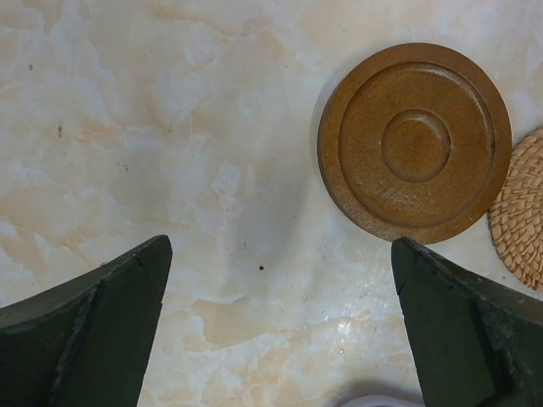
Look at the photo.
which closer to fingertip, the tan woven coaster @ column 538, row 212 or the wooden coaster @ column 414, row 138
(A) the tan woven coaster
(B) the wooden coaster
(B)
